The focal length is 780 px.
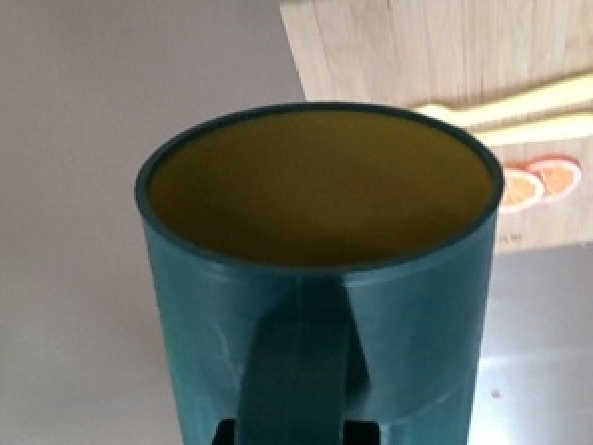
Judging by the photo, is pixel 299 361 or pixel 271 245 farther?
pixel 271 245

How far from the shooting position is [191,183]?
200 mm

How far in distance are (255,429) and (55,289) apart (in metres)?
0.683

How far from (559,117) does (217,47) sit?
247 millimetres

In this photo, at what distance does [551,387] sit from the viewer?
1.041m

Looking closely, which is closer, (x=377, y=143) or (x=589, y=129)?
(x=377, y=143)

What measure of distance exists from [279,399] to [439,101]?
43.3 centimetres

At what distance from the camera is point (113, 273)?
2.471 ft

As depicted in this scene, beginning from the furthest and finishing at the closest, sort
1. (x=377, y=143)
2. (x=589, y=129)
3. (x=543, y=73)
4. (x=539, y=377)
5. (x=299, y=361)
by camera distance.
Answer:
(x=539, y=377), (x=589, y=129), (x=543, y=73), (x=377, y=143), (x=299, y=361)

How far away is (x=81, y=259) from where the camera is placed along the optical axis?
2.396 ft

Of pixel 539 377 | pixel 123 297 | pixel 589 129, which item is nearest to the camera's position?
pixel 589 129

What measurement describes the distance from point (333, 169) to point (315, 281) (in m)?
0.073

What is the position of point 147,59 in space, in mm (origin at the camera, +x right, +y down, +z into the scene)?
(-99, -109, 521)

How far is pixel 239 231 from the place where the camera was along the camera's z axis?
21.2 centimetres

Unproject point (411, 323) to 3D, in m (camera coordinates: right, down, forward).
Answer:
(0.023, 0.020, 0.153)

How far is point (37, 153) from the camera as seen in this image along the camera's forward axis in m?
0.601

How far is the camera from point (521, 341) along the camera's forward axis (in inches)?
35.92

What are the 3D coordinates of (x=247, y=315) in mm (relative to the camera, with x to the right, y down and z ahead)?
(-9, 17, 148)

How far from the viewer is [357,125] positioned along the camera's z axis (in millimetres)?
205

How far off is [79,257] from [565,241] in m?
0.447

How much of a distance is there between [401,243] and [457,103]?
36.0 cm

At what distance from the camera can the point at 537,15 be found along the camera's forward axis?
1.549 feet

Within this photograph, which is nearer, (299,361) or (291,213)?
(299,361)
